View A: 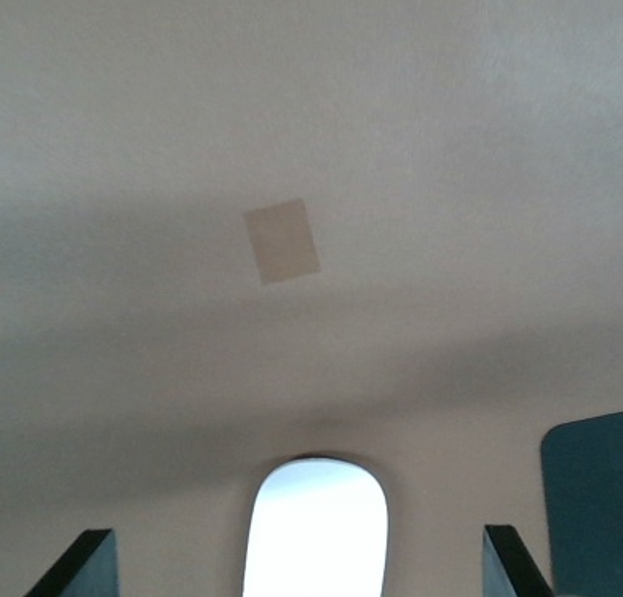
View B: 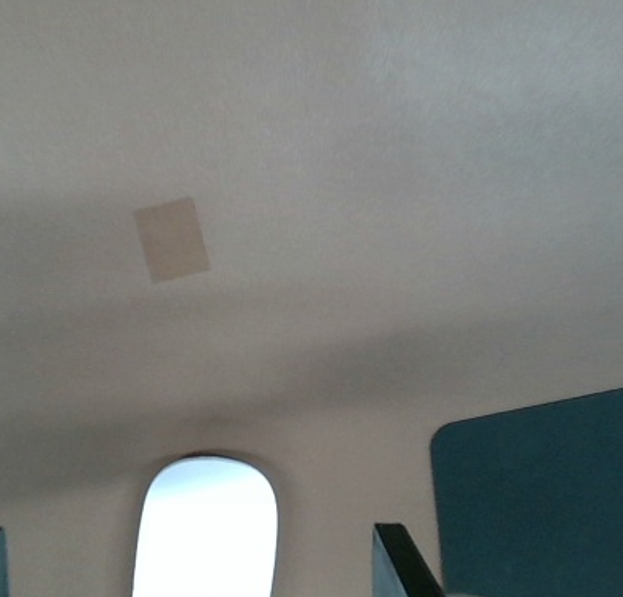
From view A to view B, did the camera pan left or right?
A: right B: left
A

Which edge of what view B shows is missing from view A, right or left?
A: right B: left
A

